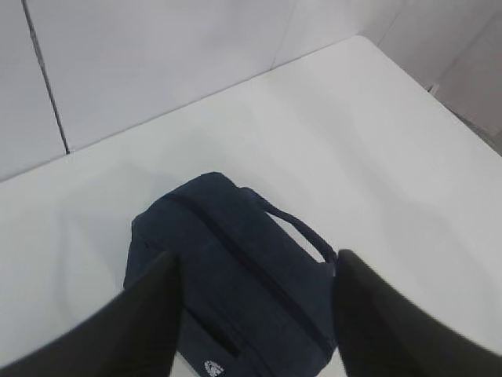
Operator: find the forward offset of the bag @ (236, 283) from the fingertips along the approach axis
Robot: 19.1 centimetres
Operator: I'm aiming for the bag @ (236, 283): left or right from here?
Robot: left
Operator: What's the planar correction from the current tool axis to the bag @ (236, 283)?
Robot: left 1.7 centimetres; down 14.4 centimetres
